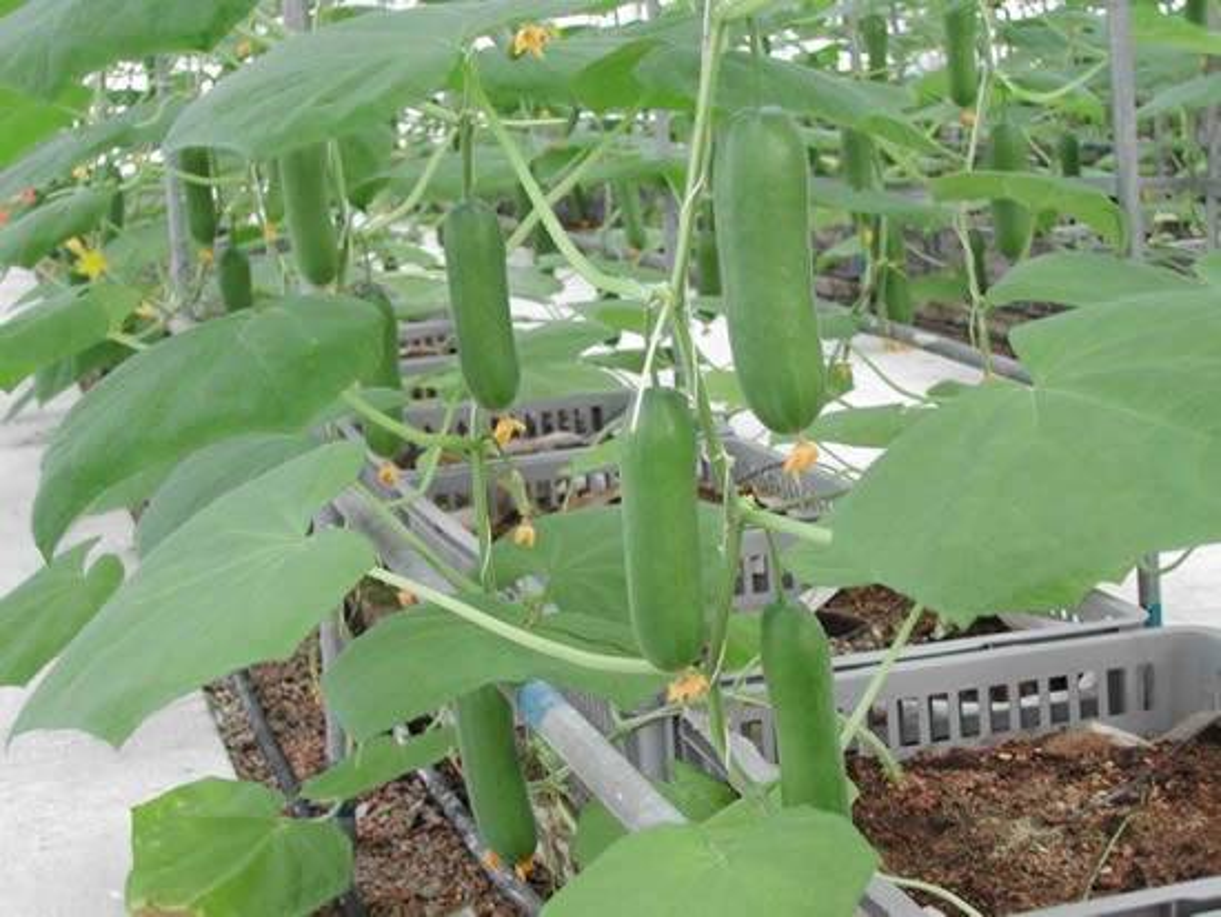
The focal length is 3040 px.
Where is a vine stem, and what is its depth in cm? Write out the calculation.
Position in the image: (516, 631)
Endpoints: (369, 573), (662, 673)
Span in the image = √((662 − 369)² + (673 − 573)²) = 310 px
Physical span ≈ 16.0 cm
Depth = focal length × physical span / span in the image = 3040 × 16.0 / 310 = 156.9 cm
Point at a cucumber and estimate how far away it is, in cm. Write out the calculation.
Position in the image: (769, 267)
Endpoints: (753, 109), (784, 431)
Span in the image = √((784 − 753)² + (431 − 109)²) = 323 px
Physical span ≈ 14.9 cm
Depth = focal length × physical span / span in the image = 3040 × 14.9 / 323 = 140.2 cm
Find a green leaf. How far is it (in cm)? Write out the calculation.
Position in the image: (209, 600)
Endpoints: (14, 733), (360, 467)
Span in the image = √((360 − 14)² + (733 − 467)²) = 436 px
Physical span ≈ 21.8 cm
Depth = focal length × physical span / span in the image = 3040 × 21.8 / 436 = 152.0 cm
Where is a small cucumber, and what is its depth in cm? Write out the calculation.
Position in the image: (662, 531)
Endpoints: (658, 389), (669, 671)
Span in the image = √((669 − 658)² + (671 − 389)²) = 282 px
Physical span ≈ 13.0 cm
Depth = focal length × physical span / span in the image = 3040 × 13.0 / 282 = 140.1 cm
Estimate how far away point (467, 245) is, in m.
1.74
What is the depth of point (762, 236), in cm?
140.1
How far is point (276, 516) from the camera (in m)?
1.66
